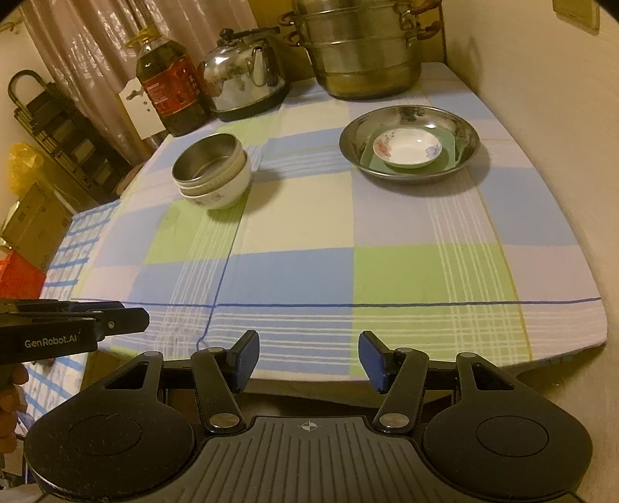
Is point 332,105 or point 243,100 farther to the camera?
point 243,100

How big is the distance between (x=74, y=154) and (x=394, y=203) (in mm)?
2436

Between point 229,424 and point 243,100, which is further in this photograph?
point 243,100

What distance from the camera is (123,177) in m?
2.006

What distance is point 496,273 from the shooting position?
0.259 metres

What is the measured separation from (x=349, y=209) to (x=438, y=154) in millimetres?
154

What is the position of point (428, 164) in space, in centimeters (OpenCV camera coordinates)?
(16.9, -14.8, 36.5)

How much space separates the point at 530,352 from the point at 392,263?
17.6 centimetres

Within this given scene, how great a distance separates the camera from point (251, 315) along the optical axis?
0.319m

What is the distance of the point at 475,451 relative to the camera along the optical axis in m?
0.043

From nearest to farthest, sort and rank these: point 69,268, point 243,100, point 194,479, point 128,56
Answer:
point 194,479 → point 243,100 → point 69,268 → point 128,56

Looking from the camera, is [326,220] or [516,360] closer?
[516,360]

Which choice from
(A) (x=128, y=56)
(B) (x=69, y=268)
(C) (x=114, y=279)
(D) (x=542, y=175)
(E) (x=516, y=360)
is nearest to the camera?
(E) (x=516, y=360)

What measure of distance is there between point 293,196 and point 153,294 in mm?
253

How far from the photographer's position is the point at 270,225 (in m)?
0.394

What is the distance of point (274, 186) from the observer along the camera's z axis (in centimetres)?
44.5

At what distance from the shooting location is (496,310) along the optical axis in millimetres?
238

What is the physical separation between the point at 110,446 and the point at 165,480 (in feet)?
0.051

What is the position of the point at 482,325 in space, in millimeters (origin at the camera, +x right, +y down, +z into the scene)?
(165, 54, 236)

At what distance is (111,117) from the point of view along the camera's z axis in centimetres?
161.2

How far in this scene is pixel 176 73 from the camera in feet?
1.875

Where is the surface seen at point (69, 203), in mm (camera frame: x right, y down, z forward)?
(-1730, -473, 1529)

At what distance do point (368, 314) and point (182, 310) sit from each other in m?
0.238
